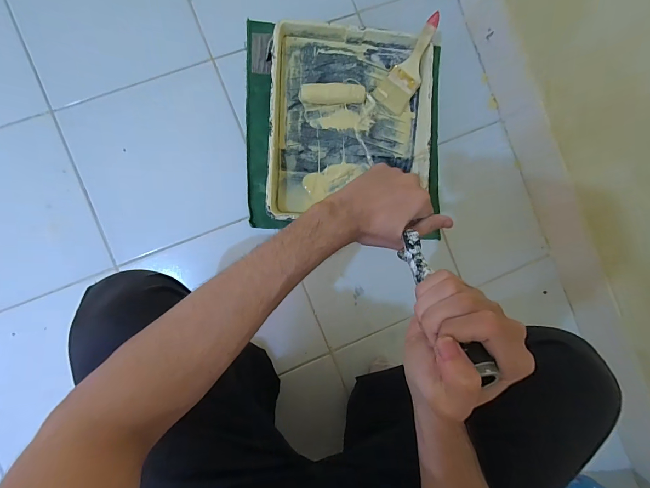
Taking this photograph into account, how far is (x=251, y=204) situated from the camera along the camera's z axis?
609mm

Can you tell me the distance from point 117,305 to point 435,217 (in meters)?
0.327

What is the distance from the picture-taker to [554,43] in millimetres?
538

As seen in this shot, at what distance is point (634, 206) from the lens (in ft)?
1.705

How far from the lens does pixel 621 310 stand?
1.964ft

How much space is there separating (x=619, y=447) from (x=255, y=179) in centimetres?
96.3

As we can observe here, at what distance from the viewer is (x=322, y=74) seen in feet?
1.971

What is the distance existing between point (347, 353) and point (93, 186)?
0.553 meters

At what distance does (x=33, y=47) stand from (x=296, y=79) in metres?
0.458

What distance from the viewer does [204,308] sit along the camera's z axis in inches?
10.28

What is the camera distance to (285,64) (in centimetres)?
58.7

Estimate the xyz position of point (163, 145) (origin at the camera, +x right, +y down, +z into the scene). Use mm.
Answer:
(-306, -186, 616)

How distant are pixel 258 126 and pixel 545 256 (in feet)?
2.083

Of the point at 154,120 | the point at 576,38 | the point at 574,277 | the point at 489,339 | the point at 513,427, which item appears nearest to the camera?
the point at 489,339

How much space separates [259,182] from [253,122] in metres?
0.114

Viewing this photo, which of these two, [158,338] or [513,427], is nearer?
[158,338]

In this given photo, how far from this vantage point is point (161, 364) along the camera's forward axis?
0.757ft

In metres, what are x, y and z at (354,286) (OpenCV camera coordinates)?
(0.056, 0.083, 0.649)

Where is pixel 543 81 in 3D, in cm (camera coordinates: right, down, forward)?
(37.5, -27.9, 57.9)

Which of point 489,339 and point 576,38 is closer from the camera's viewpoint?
point 489,339

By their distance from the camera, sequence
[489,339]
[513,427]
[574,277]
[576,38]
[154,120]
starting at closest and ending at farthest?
[489,339], [513,427], [576,38], [154,120], [574,277]

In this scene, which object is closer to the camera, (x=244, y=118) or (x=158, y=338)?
(x=158, y=338)

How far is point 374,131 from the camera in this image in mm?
622
